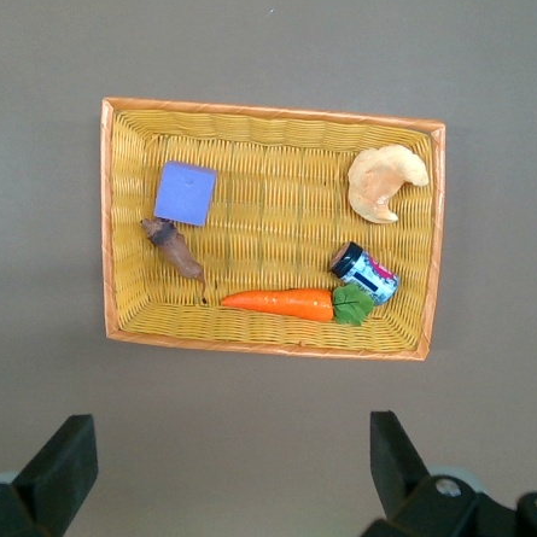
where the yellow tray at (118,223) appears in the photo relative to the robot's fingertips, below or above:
above
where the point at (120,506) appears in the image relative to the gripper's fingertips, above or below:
below
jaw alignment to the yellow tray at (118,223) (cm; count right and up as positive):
[-15.9, 4.5]
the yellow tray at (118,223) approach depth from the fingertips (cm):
39.6
